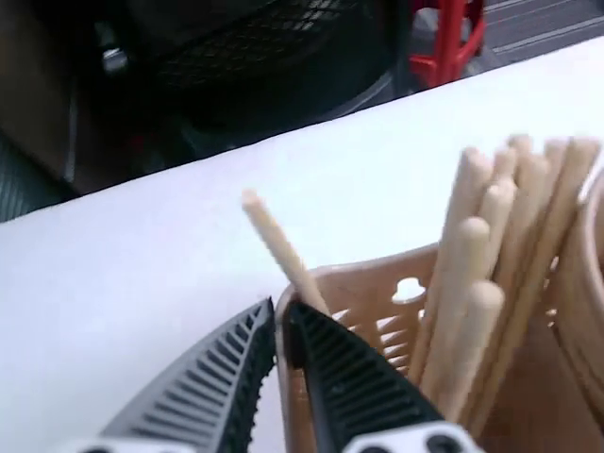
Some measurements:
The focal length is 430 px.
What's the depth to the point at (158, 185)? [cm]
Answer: I'd estimate 31.7 cm.
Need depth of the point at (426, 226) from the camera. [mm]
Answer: Looks like 280 mm.
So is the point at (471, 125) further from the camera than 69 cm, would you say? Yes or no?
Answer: no
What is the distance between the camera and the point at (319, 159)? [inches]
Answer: Roughly 12.3 in.
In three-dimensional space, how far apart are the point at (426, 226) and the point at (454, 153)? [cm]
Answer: Somewhere around 6.2 cm.
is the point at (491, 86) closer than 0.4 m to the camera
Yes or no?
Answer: yes
